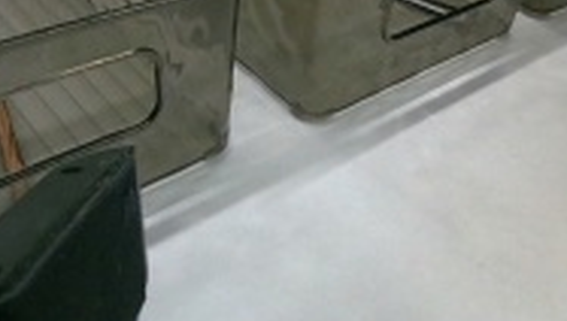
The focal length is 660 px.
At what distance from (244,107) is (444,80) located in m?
0.100

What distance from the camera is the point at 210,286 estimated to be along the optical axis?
21.8 cm

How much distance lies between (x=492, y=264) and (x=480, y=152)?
2.40 inches

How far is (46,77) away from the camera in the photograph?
0.186 m

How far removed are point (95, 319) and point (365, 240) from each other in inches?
6.45

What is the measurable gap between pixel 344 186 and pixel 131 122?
3.45 inches

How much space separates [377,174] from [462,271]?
0.175ft

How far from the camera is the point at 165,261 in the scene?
0.732ft

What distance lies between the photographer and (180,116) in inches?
9.13

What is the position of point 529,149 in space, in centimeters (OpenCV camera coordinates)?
(10.8, -0.5, 28.2)

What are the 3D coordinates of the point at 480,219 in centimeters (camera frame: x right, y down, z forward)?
(7.6, 2.3, 25.0)

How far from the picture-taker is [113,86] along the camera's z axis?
0.281 metres

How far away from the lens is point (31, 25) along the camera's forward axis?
0.306 metres

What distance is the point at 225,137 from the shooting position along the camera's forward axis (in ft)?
0.843

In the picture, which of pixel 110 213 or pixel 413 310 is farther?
pixel 413 310

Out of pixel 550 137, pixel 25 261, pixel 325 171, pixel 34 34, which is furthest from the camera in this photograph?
pixel 550 137

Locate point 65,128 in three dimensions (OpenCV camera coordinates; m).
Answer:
(-0.083, -0.012, 0.260)

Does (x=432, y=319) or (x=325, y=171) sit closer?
(x=432, y=319)

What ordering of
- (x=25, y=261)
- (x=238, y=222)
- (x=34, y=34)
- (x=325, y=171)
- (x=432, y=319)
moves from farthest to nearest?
(x=325, y=171), (x=238, y=222), (x=432, y=319), (x=34, y=34), (x=25, y=261)

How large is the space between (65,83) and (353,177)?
0.411 feet

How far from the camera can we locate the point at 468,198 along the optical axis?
257 mm

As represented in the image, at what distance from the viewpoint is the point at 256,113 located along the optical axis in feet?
0.925

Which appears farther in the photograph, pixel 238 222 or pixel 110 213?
pixel 238 222
